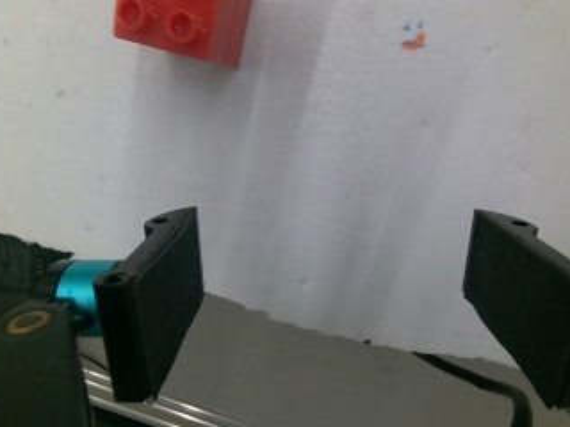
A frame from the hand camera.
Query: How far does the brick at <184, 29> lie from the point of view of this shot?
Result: 11.7 cm
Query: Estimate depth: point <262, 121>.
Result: 16.4 cm
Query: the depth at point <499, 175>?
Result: 15.6 cm
